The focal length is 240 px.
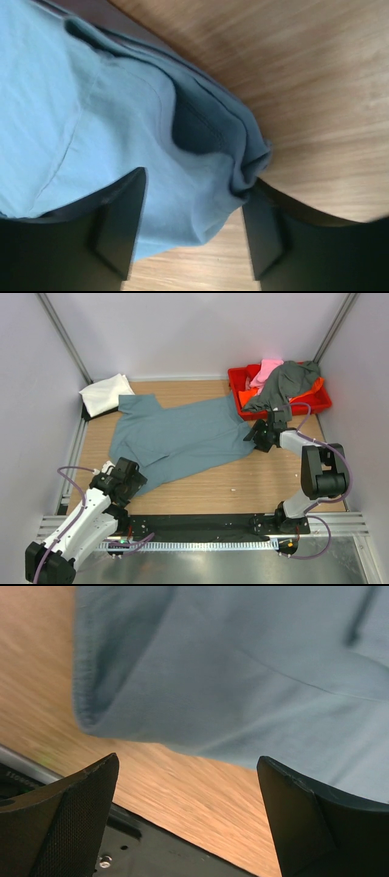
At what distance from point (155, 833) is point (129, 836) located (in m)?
0.02

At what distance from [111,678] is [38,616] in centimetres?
4.3

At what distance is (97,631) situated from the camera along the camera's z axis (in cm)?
12.2

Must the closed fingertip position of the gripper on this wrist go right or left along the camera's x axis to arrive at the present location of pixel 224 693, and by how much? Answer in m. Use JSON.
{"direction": "right", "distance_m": 0.023}

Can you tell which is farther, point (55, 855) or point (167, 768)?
point (167, 768)

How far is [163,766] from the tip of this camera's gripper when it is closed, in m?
0.04

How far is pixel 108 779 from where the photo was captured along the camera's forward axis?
133 millimetres

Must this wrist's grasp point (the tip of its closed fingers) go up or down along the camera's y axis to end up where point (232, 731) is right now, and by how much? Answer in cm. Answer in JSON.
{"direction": "up", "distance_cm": 1.9}

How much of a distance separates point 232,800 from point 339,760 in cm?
10.3

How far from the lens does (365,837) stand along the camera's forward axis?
0.06 metres

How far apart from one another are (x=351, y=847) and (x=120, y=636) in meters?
0.13

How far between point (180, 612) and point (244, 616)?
0.04 metres

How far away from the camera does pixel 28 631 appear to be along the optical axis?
11.6 cm

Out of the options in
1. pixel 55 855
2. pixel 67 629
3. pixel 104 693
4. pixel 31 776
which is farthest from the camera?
pixel 31 776

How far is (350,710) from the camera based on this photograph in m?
0.19

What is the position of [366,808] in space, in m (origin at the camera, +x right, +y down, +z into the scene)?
(0.050, 0.022, 0.069)

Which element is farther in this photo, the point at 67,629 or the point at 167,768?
the point at 167,768

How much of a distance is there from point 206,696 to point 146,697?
1.50 inches

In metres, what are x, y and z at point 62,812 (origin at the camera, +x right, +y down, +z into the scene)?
(-0.048, 0.029, 0.085)

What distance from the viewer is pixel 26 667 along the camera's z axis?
0.12m

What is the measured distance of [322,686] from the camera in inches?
6.63

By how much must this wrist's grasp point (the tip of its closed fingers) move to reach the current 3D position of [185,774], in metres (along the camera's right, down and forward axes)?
(-0.004, 0.014, 0.037)

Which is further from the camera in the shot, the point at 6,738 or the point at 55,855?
the point at 6,738

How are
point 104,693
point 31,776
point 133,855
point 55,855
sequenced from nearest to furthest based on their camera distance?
point 55,855, point 104,693, point 31,776, point 133,855

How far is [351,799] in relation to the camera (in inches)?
3.20

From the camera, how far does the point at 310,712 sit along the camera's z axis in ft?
0.58

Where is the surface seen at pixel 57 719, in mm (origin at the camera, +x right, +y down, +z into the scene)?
(-83, -8, 142)
